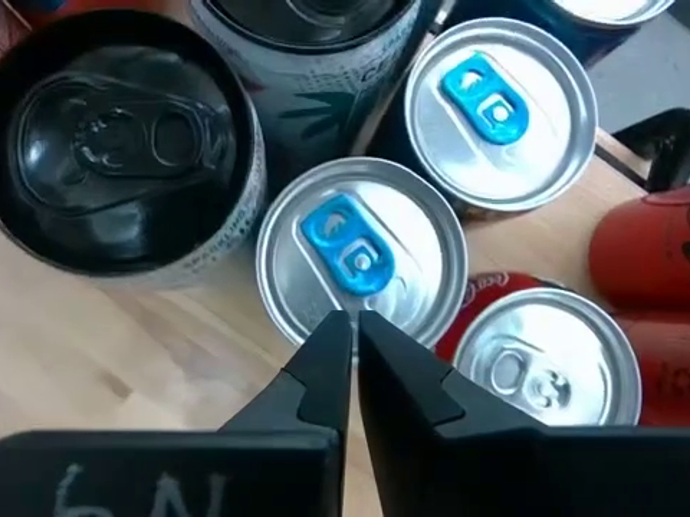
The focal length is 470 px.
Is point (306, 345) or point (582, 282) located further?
point (582, 282)

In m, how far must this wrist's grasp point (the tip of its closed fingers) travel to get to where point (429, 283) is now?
0.02

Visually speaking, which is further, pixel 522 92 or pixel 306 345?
pixel 522 92

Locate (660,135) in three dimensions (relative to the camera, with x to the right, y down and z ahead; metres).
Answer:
(0.195, -0.076, 0.298)

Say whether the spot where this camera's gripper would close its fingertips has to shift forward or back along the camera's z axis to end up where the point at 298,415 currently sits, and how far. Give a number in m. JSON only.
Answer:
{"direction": "back", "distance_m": 0.049}

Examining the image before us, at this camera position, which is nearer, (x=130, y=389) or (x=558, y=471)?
(x=558, y=471)

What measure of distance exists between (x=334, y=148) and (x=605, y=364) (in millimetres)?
98

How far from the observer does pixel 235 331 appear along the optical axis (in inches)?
11.03

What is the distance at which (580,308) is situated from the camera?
132mm

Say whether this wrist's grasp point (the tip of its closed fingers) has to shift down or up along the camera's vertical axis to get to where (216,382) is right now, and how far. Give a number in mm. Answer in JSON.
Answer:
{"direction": "down", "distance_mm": 57}

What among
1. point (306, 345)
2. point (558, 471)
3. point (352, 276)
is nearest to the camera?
point (558, 471)

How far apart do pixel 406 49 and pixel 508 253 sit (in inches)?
6.63

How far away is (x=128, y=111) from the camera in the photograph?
91 millimetres

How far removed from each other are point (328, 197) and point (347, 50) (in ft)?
0.12

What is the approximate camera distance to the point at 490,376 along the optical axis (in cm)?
12.4

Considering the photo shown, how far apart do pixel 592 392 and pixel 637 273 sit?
0.12m

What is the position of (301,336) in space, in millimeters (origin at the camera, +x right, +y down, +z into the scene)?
(-11, 19, 114)

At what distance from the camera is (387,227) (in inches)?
4.61

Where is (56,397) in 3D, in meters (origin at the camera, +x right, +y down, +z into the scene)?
(-0.170, 0.082, 0.263)

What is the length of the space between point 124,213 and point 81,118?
0.02m

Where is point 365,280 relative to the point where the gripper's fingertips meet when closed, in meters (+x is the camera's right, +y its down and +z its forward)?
(0.001, -0.012, 0.004)

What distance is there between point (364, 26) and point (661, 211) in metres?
0.18

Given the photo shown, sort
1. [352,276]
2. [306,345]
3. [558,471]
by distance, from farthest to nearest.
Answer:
1. [352,276]
2. [306,345]
3. [558,471]

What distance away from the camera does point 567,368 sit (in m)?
0.13

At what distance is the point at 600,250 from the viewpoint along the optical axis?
24.7 cm

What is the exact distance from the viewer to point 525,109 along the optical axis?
122mm

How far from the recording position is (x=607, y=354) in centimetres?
13.2
